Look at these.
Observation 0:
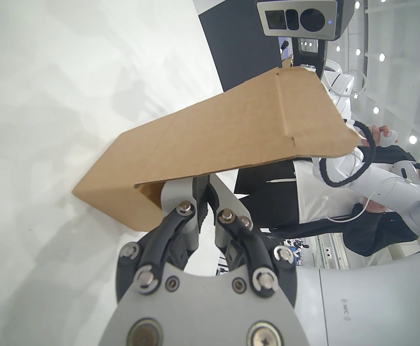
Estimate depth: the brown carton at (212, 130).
The distance from the camera to the brown carton at (212, 130) is 93 millimeters.
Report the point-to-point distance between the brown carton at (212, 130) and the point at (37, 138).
The real-world distance between the brown carton at (212, 130) and the point at (37, 138) is approximately 131 millimeters.
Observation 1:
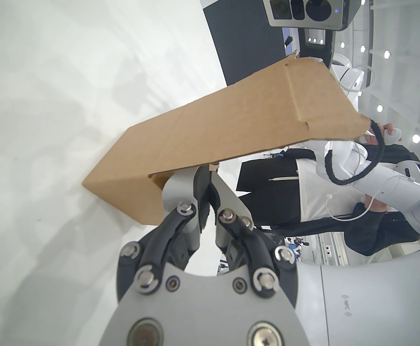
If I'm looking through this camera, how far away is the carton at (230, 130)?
Measured from the camera, the carton at (230, 130) is 86 millimeters away.
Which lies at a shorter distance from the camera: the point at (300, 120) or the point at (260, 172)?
Comparing the point at (300, 120) with the point at (260, 172), the nearer to the camera is the point at (300, 120).
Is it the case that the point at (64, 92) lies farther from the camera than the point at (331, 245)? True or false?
False.
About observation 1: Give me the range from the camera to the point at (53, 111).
As far as I can tell, the point at (53, 111) is 114 millimeters from the camera.
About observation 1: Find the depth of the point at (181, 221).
The camera sees the point at (181, 221) at a depth of 82 millimeters.
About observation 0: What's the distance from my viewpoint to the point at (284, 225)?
The camera is separated from the point at (284, 225) by 730 millimeters.
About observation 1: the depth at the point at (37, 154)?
The z-distance from the camera to the point at (37, 154) is 104 millimeters.
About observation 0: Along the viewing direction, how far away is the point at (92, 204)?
The point at (92, 204) lies at roughly 135 millimeters from the camera.
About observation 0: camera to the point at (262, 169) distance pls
The depth of the point at (262, 169) is 826 millimeters.
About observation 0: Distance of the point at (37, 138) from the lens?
The scene depth at the point at (37, 138) is 109 millimeters.
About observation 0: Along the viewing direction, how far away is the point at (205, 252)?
The distance between the lens and the point at (205, 252) is 303 millimeters.
